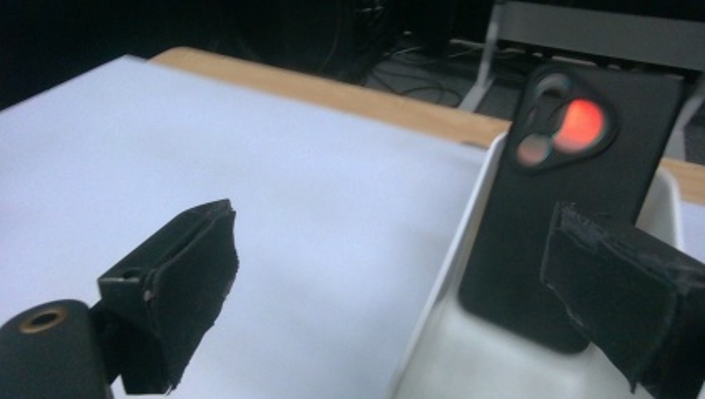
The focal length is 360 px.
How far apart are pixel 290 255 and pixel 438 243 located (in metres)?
0.118

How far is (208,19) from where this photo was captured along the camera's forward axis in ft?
4.653

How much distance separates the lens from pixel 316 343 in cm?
23.5

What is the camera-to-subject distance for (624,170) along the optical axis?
7.62 inches

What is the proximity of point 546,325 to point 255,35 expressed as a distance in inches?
61.34

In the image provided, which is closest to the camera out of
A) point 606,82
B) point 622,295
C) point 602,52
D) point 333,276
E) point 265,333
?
point 622,295

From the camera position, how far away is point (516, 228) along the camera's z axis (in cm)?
21.8

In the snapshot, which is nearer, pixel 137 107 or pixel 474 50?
pixel 137 107

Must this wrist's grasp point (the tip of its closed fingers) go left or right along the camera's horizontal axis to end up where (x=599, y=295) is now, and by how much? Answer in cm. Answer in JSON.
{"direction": "right", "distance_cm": 4.2}

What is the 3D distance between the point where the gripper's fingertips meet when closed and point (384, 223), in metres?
0.194

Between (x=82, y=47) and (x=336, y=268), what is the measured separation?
1174mm

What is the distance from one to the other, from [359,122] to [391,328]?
0.247 meters

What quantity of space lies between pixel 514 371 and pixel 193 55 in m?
0.627

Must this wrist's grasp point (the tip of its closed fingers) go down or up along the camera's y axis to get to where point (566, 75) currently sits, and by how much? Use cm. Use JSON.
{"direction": "up", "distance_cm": 7.8}

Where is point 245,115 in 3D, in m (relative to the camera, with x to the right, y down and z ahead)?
(-0.127, -0.100, 0.431)

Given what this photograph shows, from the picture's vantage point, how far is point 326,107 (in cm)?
47.7

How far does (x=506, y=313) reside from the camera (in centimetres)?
22.4

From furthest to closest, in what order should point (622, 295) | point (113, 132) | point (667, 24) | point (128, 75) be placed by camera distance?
point (667, 24)
point (128, 75)
point (113, 132)
point (622, 295)

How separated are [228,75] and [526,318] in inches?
19.86

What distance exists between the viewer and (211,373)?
8.79 inches

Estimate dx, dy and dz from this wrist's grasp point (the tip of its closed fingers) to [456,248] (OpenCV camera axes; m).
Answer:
(0.042, 0.017, 0.062)

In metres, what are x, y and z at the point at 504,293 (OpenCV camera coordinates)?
(0.095, 0.059, 0.224)

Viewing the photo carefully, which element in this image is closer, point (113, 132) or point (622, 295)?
point (622, 295)

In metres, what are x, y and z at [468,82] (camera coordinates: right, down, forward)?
(0.562, -0.564, 1.743)

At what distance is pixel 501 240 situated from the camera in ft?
0.730

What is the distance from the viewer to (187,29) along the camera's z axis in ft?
4.521

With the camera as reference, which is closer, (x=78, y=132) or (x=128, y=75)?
(x=78, y=132)
